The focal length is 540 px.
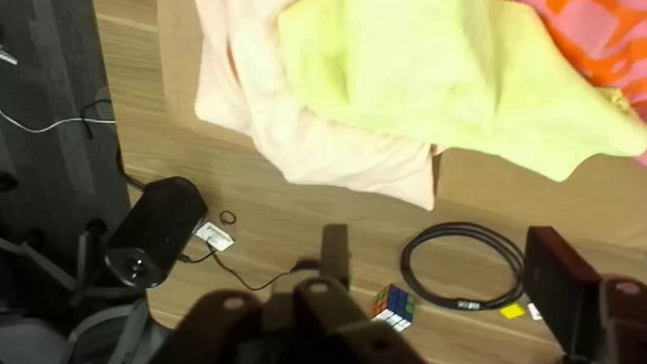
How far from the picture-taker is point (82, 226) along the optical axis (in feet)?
8.25

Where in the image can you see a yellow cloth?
[420, 39]

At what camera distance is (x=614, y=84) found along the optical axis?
33.6cm

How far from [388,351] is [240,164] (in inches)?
32.69

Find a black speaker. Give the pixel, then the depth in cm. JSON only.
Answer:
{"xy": [158, 231], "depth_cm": 89.7}

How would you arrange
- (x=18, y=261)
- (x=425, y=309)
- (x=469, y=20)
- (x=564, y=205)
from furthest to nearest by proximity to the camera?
(x=18, y=261)
(x=425, y=309)
(x=564, y=205)
(x=469, y=20)

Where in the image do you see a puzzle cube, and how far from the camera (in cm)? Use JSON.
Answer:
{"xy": [393, 305], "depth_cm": 98.4}

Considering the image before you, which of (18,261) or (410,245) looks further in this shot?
(18,261)

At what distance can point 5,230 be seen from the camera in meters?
2.71

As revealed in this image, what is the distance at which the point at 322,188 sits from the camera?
2.939ft

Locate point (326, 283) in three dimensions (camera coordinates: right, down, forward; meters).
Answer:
(0.001, 0.024, 0.125)

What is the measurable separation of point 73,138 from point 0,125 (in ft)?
1.07

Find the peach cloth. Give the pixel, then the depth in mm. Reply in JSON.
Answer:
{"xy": [309, 143], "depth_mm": 403}

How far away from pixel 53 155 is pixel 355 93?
7.184 ft

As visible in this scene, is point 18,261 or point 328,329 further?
point 18,261

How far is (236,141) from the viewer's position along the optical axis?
0.51m

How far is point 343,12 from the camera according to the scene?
12.97 inches

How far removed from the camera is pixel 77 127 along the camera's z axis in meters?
2.08

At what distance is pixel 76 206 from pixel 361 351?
2581mm

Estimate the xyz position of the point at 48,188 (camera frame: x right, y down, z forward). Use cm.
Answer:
(-119.5, 2.7, 239.2)

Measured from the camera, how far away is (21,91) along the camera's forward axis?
6.659 ft

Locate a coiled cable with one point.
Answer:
(463, 264)
